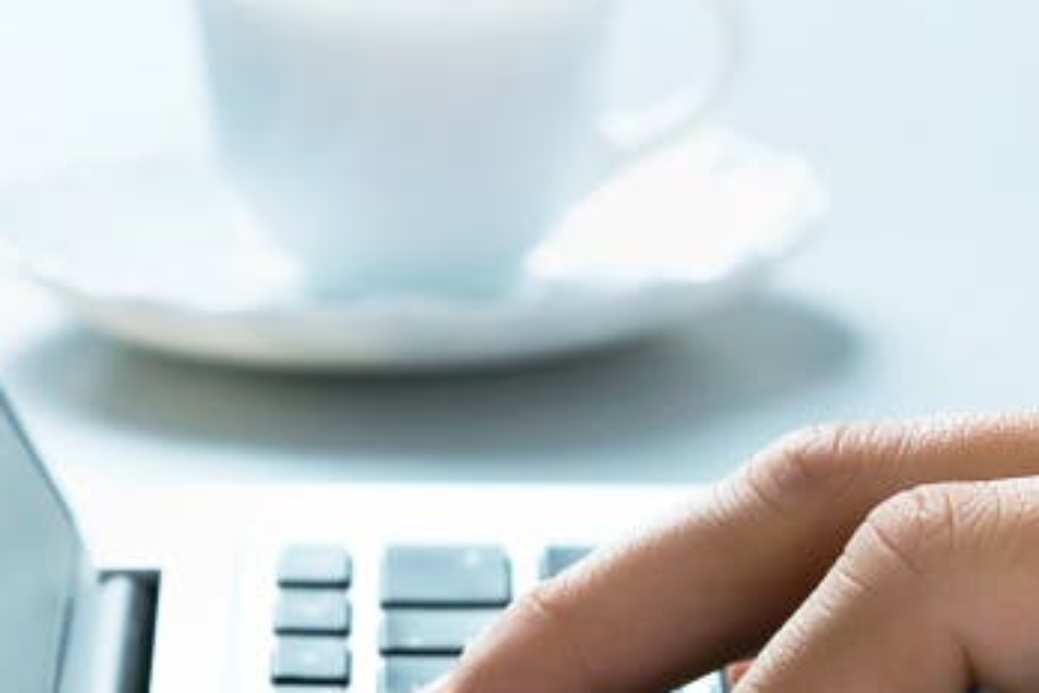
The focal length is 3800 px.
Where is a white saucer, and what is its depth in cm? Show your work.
Position in the image: (264, 318)
Edges: (1, 258), (813, 228)
Span in pixels = √((813 - 1)² + (258 - 228)²) = 813 px
Actual span ≈ 12.0 cm
Depth = focal length × actual span / span in pixels = 3800 × 12.0 / 813 = 56.1 cm
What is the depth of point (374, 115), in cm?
52.1
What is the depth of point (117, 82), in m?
0.66
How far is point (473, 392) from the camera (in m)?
0.54
